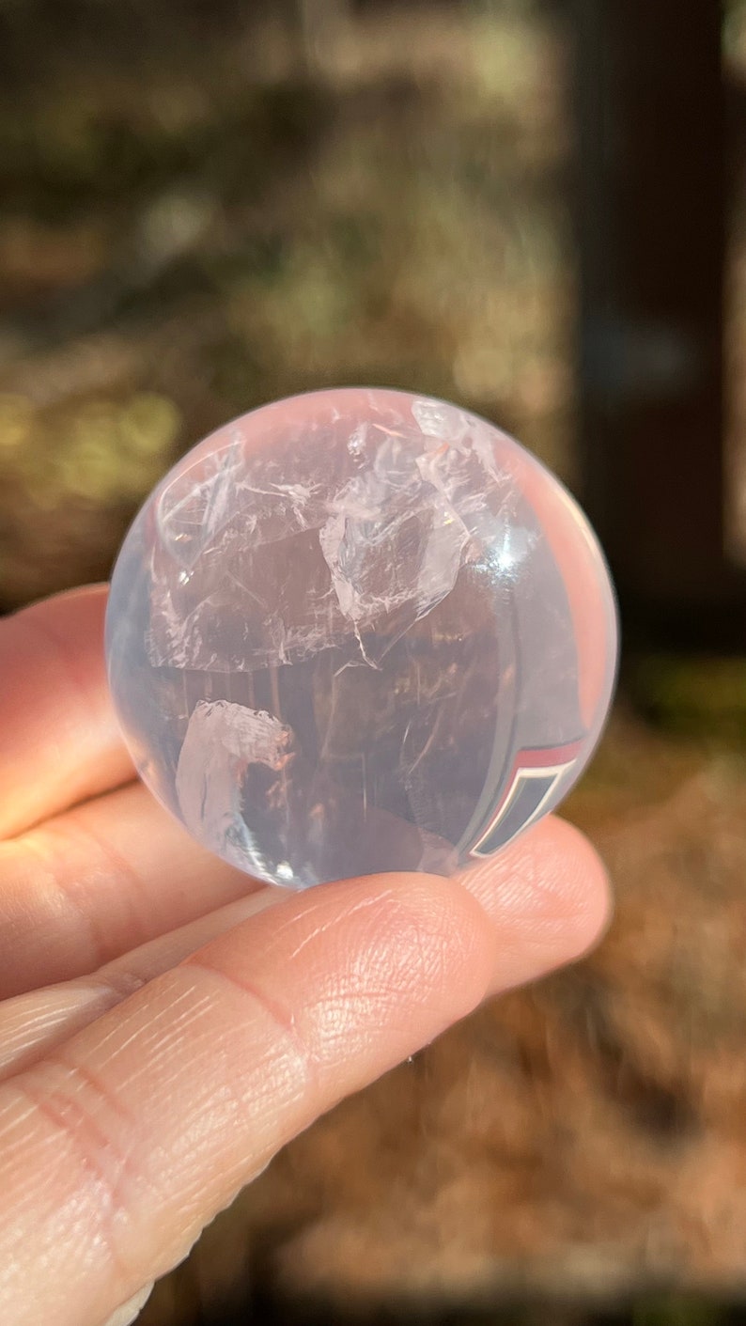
Prompt: Grasp planning: width of the crystal sphere @ (361,639), in cm?
Response: About 4.2 cm

